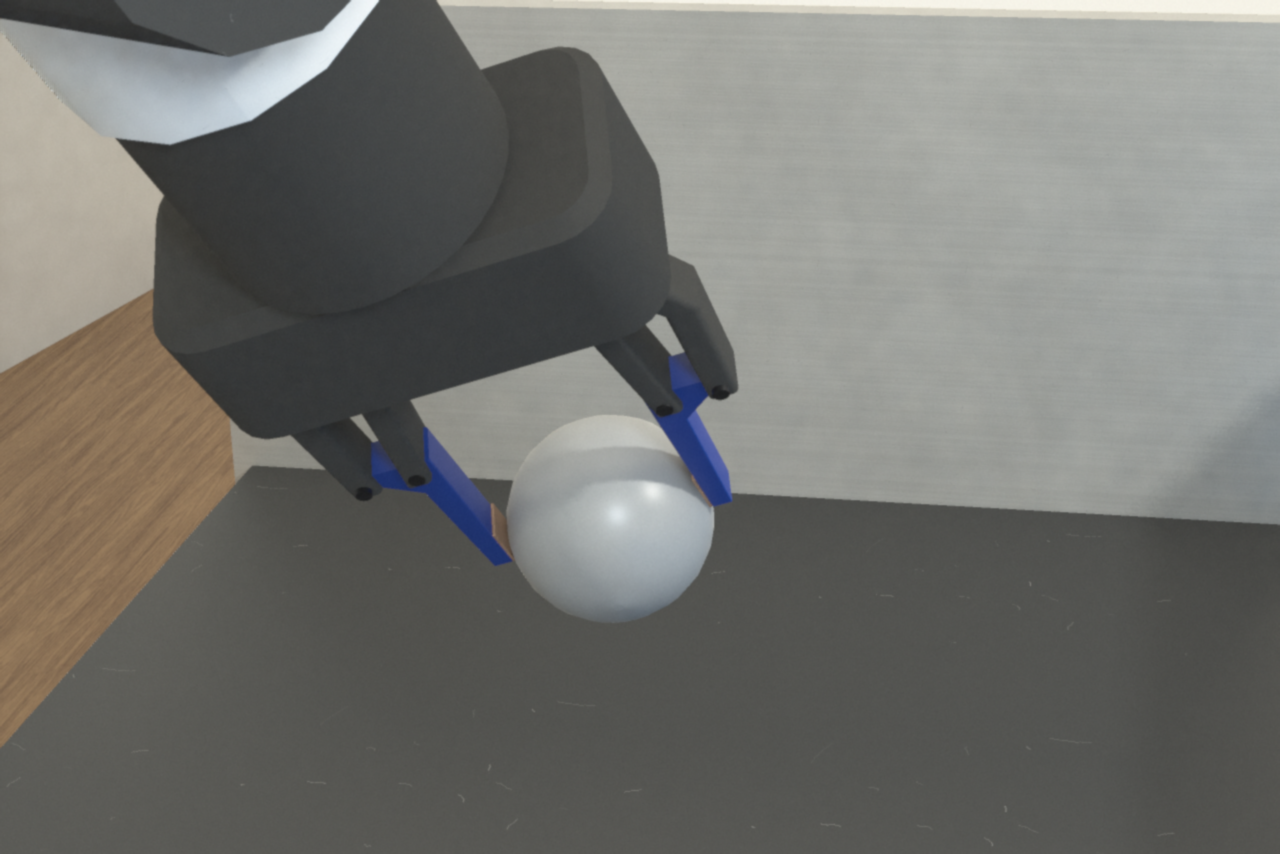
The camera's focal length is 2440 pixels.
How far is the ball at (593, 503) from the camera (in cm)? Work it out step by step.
Physical span: about 5.5 cm
Opposite edges: (549, 435), (661, 607)
Span in pixels = sqrt((661 - 549)^2 + (607 - 435)^2) = 205 px
Depth = focal length * physical span / span in pixels = 2440 * 5.5 / 205 = 65.5 cm
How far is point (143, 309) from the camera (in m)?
4.46
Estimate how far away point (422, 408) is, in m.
1.47
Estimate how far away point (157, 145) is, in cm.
48.5
